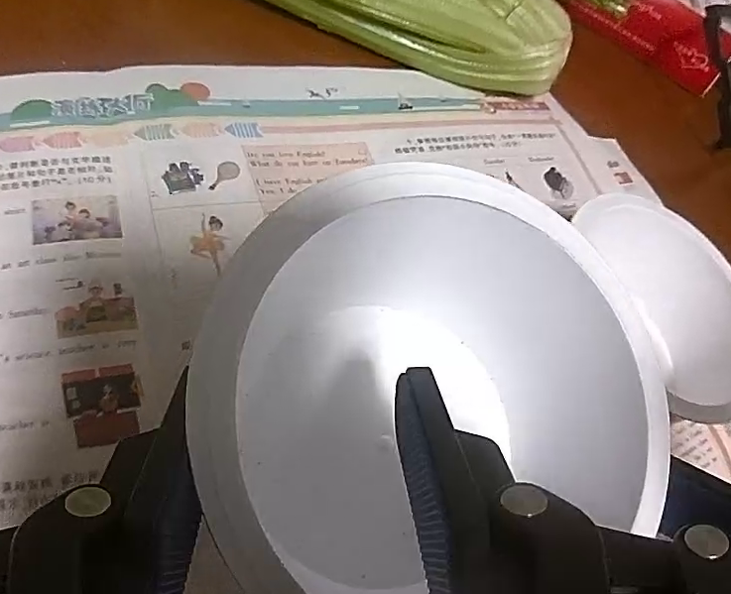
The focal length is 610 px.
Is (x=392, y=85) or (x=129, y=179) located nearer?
(x=129, y=179)

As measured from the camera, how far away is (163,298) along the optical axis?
209mm

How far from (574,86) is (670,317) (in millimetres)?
195

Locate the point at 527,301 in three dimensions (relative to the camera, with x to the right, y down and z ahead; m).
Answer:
(0.041, 0.002, 0.153)

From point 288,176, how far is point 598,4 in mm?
256

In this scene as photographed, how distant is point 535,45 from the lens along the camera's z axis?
1.028ft

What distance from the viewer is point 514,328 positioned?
15.7 centimetres

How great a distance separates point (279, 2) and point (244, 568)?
308 millimetres

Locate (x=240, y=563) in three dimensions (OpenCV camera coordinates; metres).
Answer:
(-0.019, 0.043, 0.090)

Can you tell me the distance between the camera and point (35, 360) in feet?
0.596

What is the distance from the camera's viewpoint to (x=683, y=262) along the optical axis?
0.847 ft

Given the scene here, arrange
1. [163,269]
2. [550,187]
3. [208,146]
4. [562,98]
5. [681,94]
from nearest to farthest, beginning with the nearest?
[163,269]
[208,146]
[550,187]
[562,98]
[681,94]

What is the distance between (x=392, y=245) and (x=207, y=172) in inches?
5.18

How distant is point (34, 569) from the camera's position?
0.210 ft

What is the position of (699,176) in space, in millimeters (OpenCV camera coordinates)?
(243, -80, 388)

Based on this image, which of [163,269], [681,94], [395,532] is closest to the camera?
[395,532]

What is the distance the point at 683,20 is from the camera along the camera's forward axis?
0.405 metres

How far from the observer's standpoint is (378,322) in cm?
15.9

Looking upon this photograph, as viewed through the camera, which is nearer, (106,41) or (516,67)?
(106,41)

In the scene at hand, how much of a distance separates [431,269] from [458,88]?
0.723 feet

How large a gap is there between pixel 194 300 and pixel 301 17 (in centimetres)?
20.1

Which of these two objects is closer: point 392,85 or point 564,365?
point 564,365

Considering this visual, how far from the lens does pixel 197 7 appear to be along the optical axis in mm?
305
